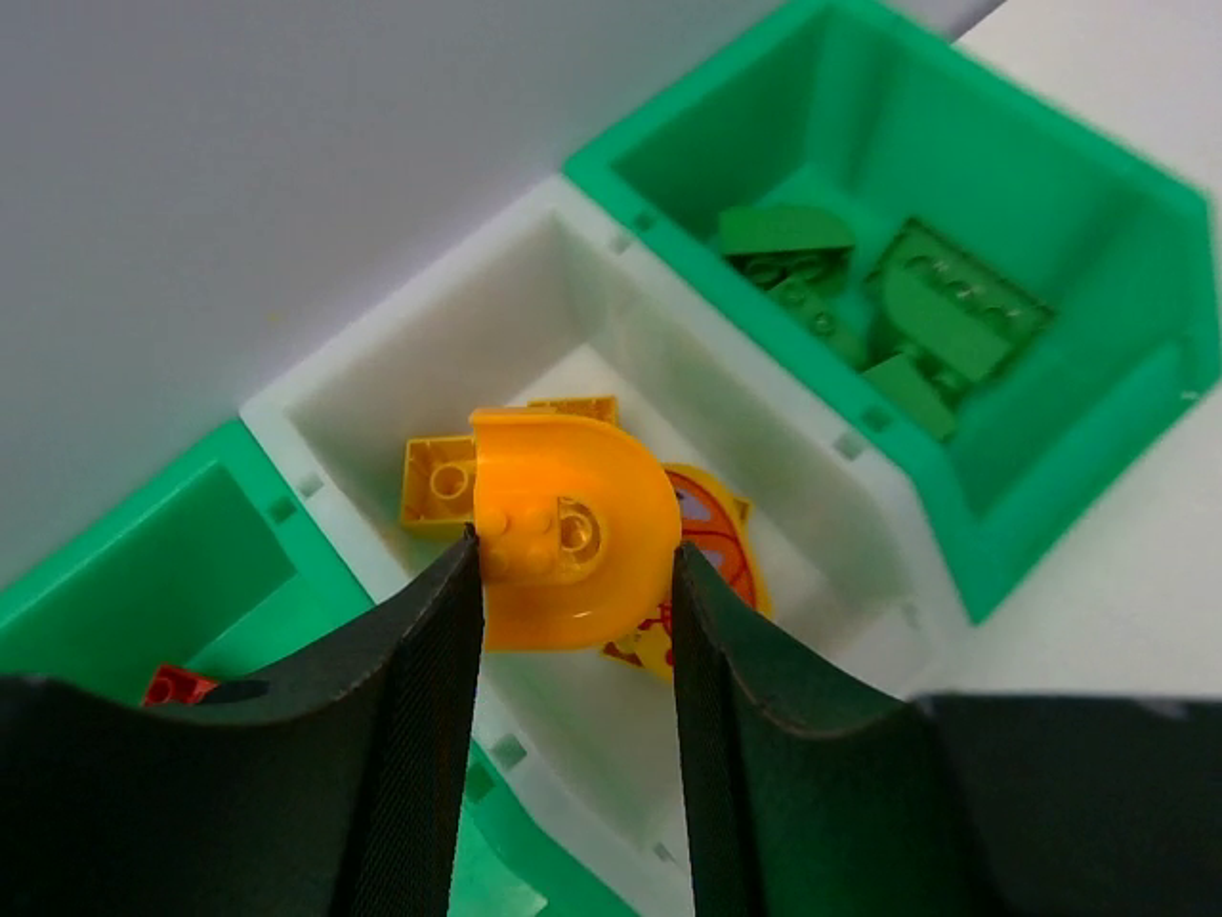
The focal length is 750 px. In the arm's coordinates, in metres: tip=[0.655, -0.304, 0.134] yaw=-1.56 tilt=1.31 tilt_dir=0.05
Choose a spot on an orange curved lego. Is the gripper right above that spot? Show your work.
Orange curved lego: at (569, 528)
Going straight down, the gripper lands at: (578, 552)
Error right in the image ~ -0.001 m
Error up in the image ~ 0.004 m
Image right, in the arm's axes = (cos(yaw), sin(yaw)) = (cos(-1.56), sin(-1.56)) = (0.011, -1.000)
Image up, in the arm's axes = (-sin(yaw), cos(yaw)) = (1.000, 0.011)
Move = error right * image right + error up * image up = -0.001 * (0.011, -1.000) + 0.004 * (1.000, 0.011) = (0.004, 0.001) m
New position = tip + move = (0.655, -0.304) + (0.004, 0.001) = (0.659, -0.303) m
Distance to move = sqrt(0.004**2 + 0.001**2) = 0.004 m
Lined up (within 0.02 m)? 0.004 < 0.02, so yes
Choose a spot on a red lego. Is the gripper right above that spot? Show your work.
Red lego: at (180, 682)
Going straight down, the gripper lands at: (578, 552)
Error right in the image ~ -0.150 m
Error up in the image ~ -0.012 m
Image right, in the arm's axes = (cos(yaw), sin(yaw)) = (cos(-1.56), sin(-1.56)) = (0.011, -1.000)
Image up, in the arm's axes = (-sin(yaw), cos(yaw)) = (1.000, 0.011)
Move = error right * image right + error up * image up = -0.150 * (0.011, -1.000) + (-0.012) * (1.000, 0.011) = (-0.014, 0.150) m
New position = tip + move = (0.655, -0.304) + (-0.014, 0.150) = (0.641, -0.154) m
Distance to move = sqrt((-0.014)**2 + 0.150**2) = 0.151 m
Lined up (within 0.02 m)? 0.151 >= 0.02, so no
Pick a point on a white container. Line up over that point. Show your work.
White container: at (573, 226)
Going straight down, the gripper lands at: (578, 552)
Error right in the image ~ -0.011 m
Error up in the image ~ 0.112 m
Image right, in the arm's axes = (cos(yaw), sin(yaw)) = (cos(-1.56), sin(-1.56)) = (0.011, -1.000)
Image up, in the arm's axes = (-sin(yaw), cos(yaw)) = (1.000, 0.011)
Move = error right * image right + error up * image up = -0.011 * (0.011, -1.000) + 0.112 * (1.000, 0.011) = (0.112, 0.012) m
New position = tip + move = (0.655, -0.304) + (0.112, 0.012) = (0.767, -0.292) m
Distance to move = sqrt(0.112**2 + 0.012**2) = 0.113 m
Lined up before moving (within 0.02 m)? 0.113 >= 0.02, so no
